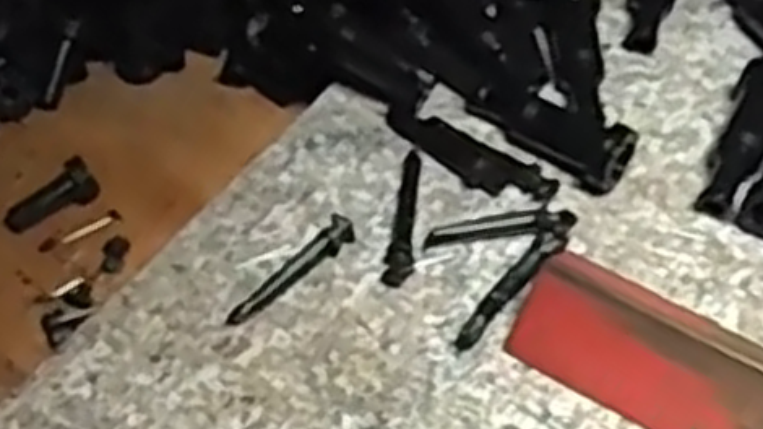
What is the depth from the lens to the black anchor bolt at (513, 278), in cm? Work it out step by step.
Opposite edges: (567, 210), (467, 351)
Physical size across the view ≈ 6.1 cm
Apparent size = √((567 - 467)² + (351 - 210)²) = 173 px
Focal length ≈ 1210 px
Distance = focal length · physical size / apparent size = 1210 · 6.1 / 173 = 42.7 cm
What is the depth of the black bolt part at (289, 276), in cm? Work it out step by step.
Opposite edges: (235, 326), (350, 220)
Physical size across the view ≈ 5.6 cm
Apparent size = √((350 - 235)² + (326 - 220)²) = 156 px
Distance = focal length · physical size / apparent size = 1210 · 5.6 / 156 = 43.4 cm
